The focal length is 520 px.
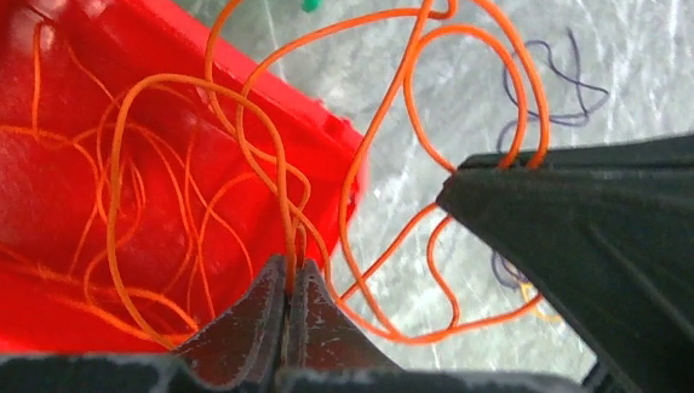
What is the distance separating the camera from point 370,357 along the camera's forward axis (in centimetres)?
8.1

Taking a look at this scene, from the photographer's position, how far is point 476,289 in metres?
0.356

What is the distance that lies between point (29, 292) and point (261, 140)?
10.7 centimetres

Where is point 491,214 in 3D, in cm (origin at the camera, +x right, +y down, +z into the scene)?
(3.6, 0.4, 13.3)

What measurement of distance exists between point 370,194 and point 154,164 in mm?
123

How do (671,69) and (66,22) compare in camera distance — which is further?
(671,69)

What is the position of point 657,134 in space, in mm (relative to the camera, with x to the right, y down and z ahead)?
(268, -54, 467)

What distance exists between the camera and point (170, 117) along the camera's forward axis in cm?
23.1

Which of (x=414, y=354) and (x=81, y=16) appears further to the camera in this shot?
(x=414, y=354)

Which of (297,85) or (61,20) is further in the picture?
(297,85)

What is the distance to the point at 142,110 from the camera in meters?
0.224

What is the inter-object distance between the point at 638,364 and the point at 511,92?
0.862ft

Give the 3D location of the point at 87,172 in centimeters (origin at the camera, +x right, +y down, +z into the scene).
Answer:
(-11.0, -1.0, 21.5)

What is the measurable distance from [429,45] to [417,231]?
0.112 m

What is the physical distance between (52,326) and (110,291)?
5.1cm

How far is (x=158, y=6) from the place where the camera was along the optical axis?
0.156m

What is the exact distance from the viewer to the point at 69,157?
210 mm

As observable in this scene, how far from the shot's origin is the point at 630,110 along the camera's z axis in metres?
0.440

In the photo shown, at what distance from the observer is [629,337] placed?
12.6 centimetres

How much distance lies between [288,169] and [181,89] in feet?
0.191

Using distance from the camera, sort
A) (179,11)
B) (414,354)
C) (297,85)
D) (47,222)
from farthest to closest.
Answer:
(414,354) → (297,85) → (47,222) → (179,11)

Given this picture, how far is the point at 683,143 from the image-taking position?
0.112 metres

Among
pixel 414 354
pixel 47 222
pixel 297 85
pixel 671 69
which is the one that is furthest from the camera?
pixel 671 69
